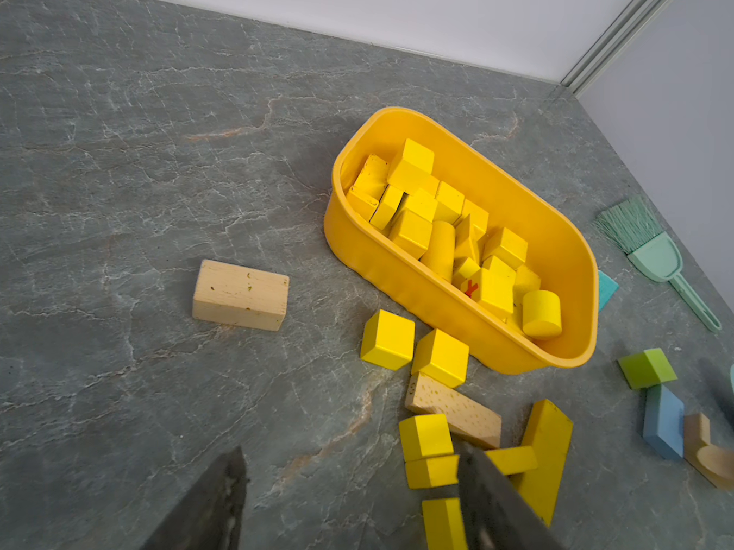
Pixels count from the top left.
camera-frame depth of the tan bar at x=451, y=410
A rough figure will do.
11 inches.
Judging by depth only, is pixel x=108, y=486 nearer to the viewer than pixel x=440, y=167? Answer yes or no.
Yes.
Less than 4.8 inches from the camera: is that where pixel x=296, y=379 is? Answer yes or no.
No.
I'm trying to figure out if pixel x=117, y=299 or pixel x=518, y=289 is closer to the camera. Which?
Pixel x=117, y=299.
